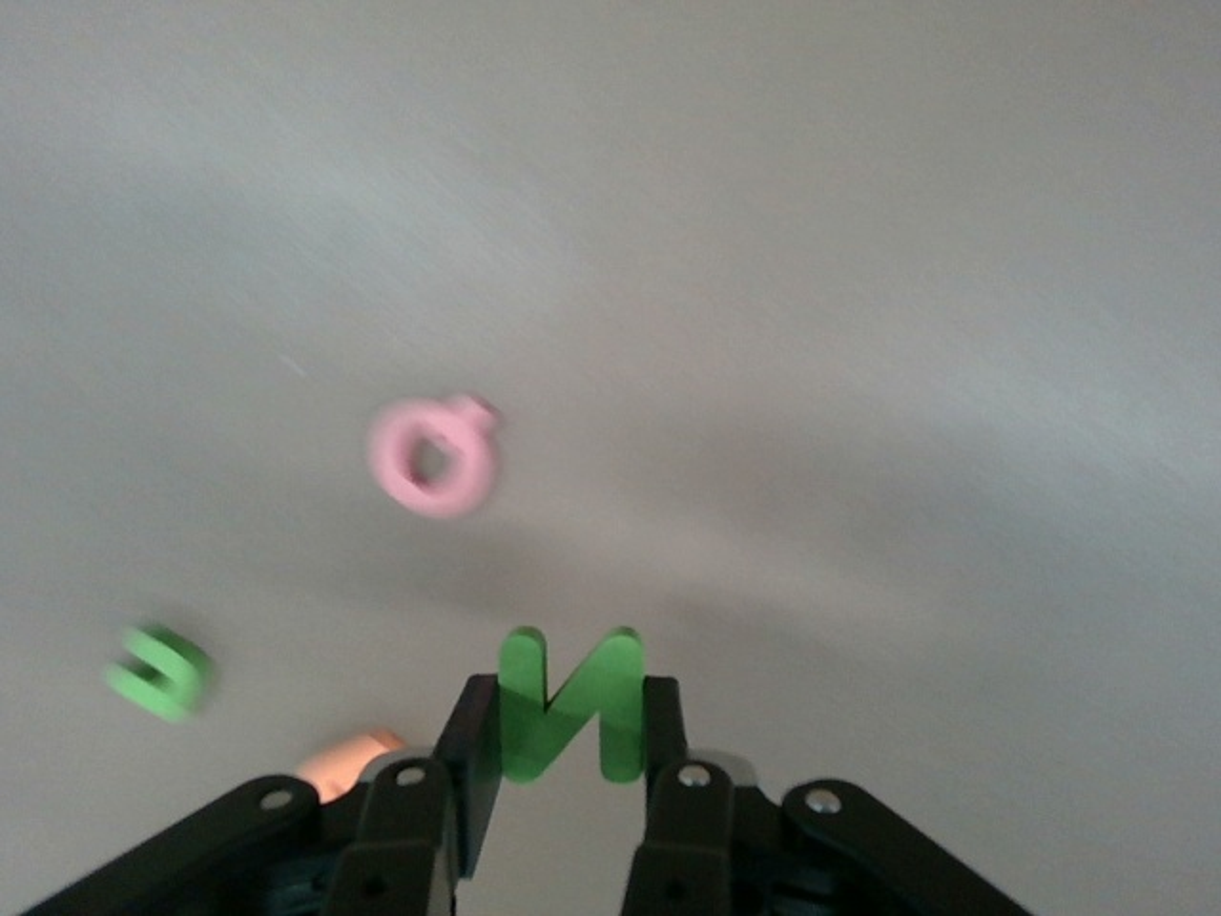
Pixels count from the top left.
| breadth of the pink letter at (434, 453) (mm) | 38 |
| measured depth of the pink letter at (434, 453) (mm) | 228 |
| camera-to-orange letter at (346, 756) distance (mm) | 238 |
